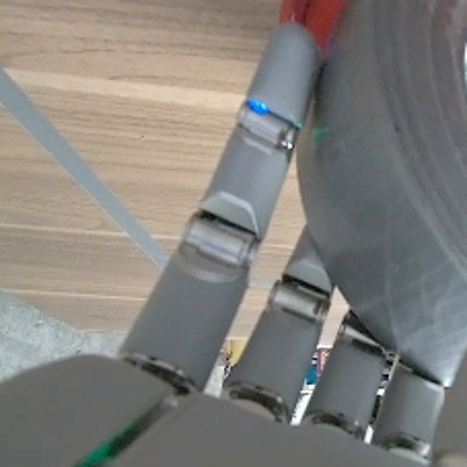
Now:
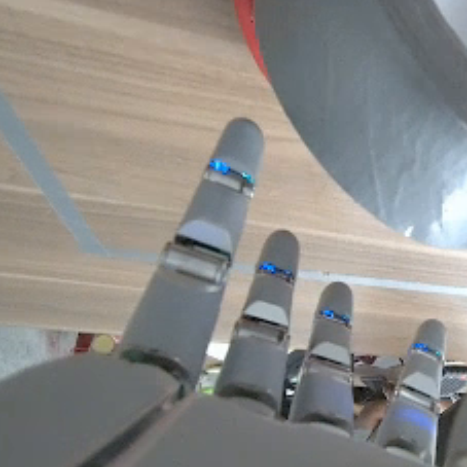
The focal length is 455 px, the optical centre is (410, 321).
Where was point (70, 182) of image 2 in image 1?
[151, 225]
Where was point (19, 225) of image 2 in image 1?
[112, 260]
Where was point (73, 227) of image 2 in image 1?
[157, 260]
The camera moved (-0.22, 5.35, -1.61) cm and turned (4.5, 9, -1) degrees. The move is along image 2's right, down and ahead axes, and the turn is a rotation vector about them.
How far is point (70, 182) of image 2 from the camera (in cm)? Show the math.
In image 1: (151, 225)
Lens distortion: small, but non-square pixels can throw off triangulation
Estimated depth: about 36.3 cm
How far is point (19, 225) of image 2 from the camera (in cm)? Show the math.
In image 1: (112, 260)
Lens distortion: small, but non-square pixels can throw off triangulation
Estimated depth: about 41.5 cm
